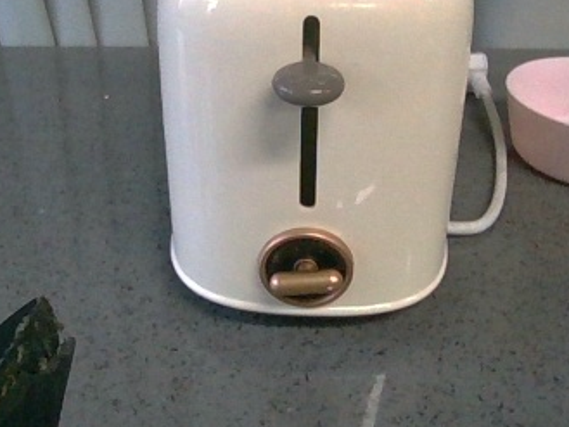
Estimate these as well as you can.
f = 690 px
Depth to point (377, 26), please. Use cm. 23.8
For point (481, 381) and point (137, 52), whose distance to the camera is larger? point (137, 52)
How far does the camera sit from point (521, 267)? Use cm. 36.0
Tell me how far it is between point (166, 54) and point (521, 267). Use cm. 21.3
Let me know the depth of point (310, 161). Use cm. 26.2
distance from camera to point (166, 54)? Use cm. 26.3
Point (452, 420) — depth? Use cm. 27.9
